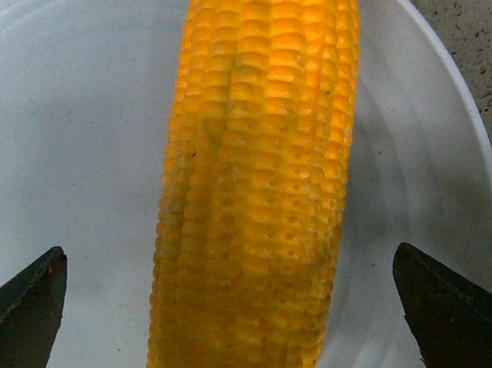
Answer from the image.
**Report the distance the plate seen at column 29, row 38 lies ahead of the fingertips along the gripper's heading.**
Around 80 millimeters.

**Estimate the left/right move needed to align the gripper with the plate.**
72 millimeters to the left.

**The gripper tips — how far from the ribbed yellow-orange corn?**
Around 24 millimeters.

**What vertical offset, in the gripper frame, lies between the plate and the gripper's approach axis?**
37 millimeters up.

